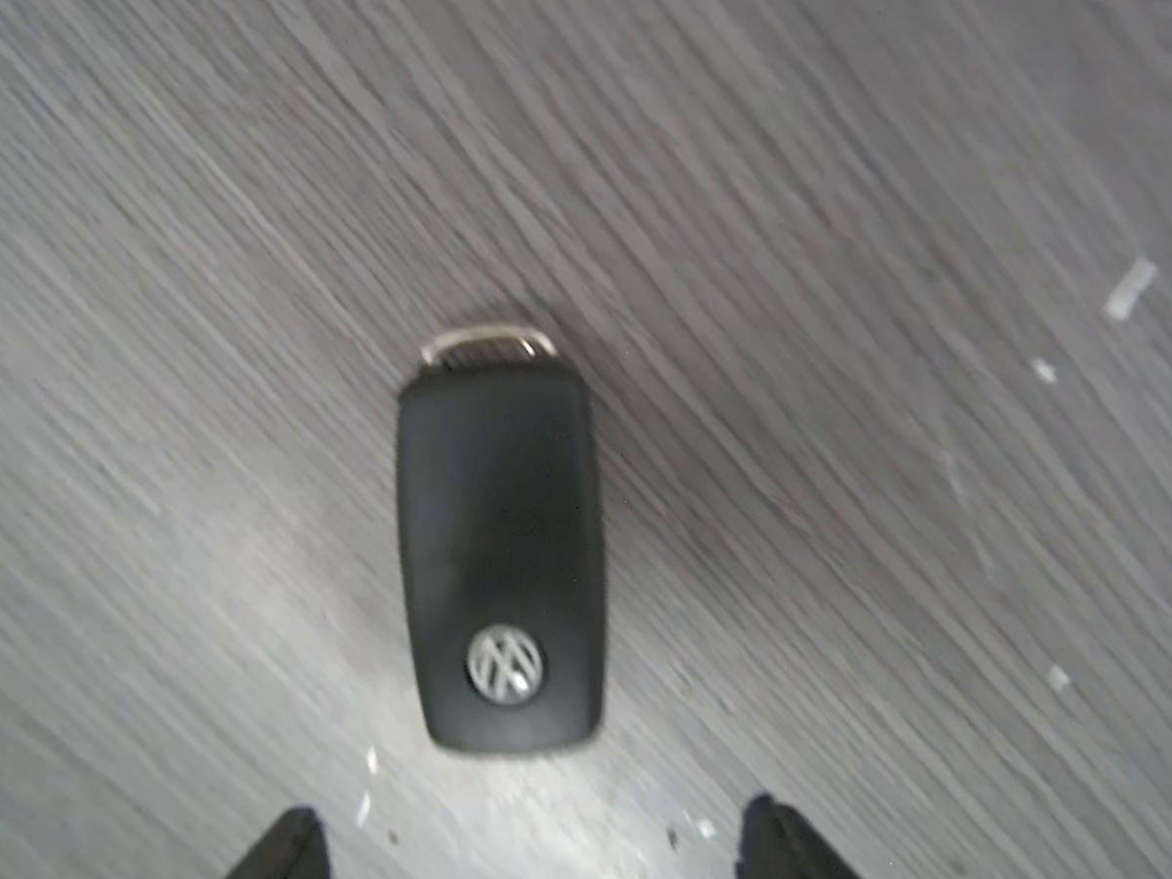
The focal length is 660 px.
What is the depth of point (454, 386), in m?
0.101
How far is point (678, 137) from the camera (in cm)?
10.7
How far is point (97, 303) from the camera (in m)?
0.113
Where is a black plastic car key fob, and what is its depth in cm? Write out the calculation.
Position in the image: (499, 489)
Edges: (401, 548), (601, 531)
Apparent size = √((601 - 401)² + (548 - 531)²) = 201 px
Real size ≈ 3.2 cm
Depth = focal length × real size / apparent size = 660 × 3.2 / 201 = 10.5 cm
